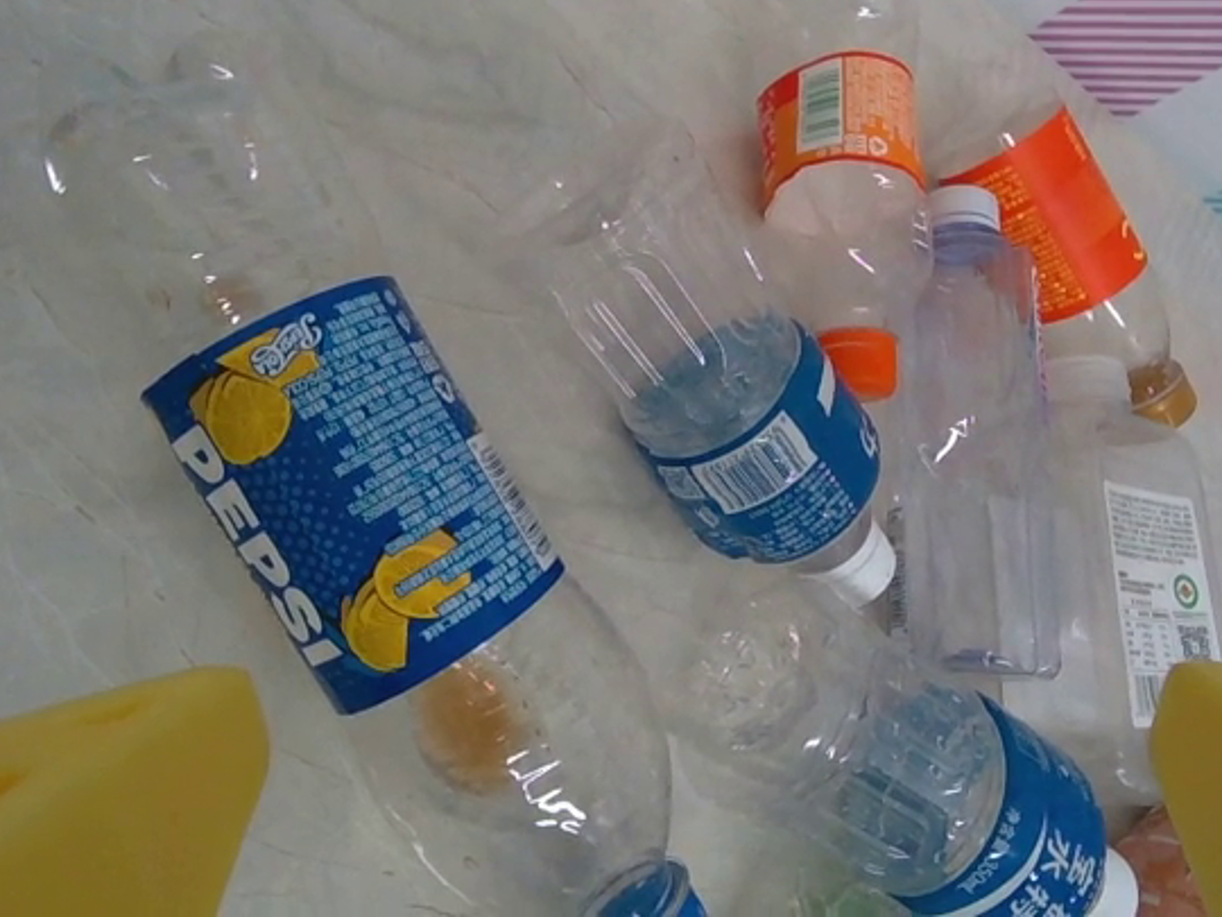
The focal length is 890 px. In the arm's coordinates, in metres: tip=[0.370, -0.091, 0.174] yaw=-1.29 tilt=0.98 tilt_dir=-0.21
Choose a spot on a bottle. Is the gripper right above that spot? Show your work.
Bottle: at (322, 431)
Spot straight below the gripper: (331, 719)
Error right in the picture ≈ -0.024 m
Error up in the picture ≈ 0.052 m
Picture right, in the arm's axes = (cos(yaw), sin(yaw)) = (cos(-1.29), sin(-1.29)) = (0.277, -0.961)
Picture up, in the arm's axes = (-sin(yaw), cos(yaw)) = (0.961, 0.277)
Move = error right · picture right + error up · picture up = -0.024 · (0.277, -0.961) + 0.052 · (0.961, 0.277) = (0.043, 0.037) m
Target = tip + move = (0.370, -0.091) + (0.043, 0.037) = (0.413, -0.054) m
Length of the move = √(0.043² + 0.037²) = 0.057 m
Lined up (within 0.02 m)? 0.057 ≥ 0.02, so no
